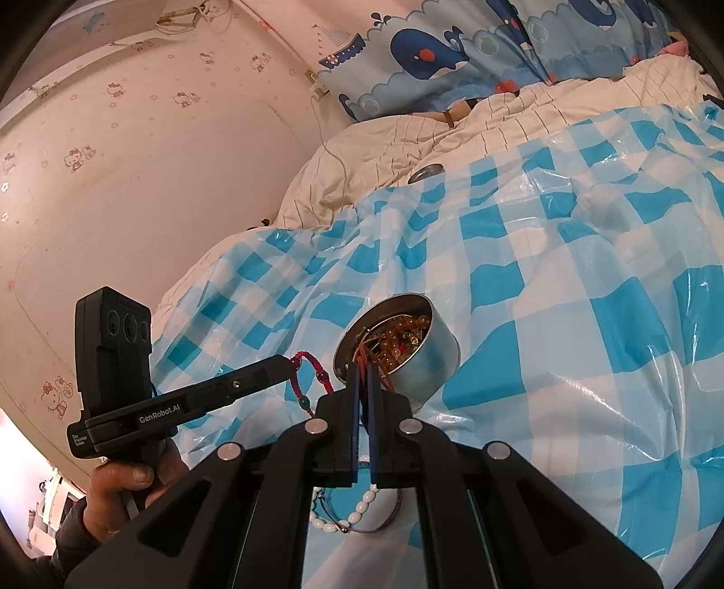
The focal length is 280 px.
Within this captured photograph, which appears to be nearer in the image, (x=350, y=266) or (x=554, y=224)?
(x=554, y=224)

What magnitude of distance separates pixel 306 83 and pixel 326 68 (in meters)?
0.221

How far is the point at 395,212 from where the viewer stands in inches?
16.27

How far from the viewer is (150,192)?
2.142 feet

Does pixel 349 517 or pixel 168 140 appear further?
pixel 168 140

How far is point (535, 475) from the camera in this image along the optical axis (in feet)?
0.170

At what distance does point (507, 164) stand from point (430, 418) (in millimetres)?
466

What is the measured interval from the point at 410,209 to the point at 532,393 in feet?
1.281

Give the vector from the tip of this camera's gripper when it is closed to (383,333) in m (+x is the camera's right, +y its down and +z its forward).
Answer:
(0.018, -0.009, 0.130)

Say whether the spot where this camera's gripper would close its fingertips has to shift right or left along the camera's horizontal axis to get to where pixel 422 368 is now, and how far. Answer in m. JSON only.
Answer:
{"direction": "right", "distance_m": 0.039}

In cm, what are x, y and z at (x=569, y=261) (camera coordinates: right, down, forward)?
(14.8, -3.1, 16.0)

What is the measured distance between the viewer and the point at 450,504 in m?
0.048

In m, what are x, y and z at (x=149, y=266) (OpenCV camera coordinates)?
(-0.641, -0.112, 0.648)

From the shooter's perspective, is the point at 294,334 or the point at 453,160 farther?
the point at 453,160

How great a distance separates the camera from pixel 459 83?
69.4 centimetres

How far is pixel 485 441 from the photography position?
150mm

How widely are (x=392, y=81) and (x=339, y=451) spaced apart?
1.099m

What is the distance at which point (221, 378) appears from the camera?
0.147 metres

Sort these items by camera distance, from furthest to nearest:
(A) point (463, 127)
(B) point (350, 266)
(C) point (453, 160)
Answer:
(A) point (463, 127)
(C) point (453, 160)
(B) point (350, 266)

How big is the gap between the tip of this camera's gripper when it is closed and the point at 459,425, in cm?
8.5

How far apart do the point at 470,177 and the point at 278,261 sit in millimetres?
419

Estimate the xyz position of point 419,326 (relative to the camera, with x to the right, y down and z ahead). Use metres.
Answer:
(0.048, 0.020, 0.239)

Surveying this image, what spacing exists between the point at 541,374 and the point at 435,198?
435 mm

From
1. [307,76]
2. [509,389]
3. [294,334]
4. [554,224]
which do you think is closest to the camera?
[509,389]

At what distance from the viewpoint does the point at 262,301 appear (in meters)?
0.500

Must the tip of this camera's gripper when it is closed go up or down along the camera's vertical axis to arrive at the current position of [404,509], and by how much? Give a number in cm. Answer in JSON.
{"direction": "down", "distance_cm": 9.4}

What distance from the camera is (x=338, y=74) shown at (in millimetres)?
776
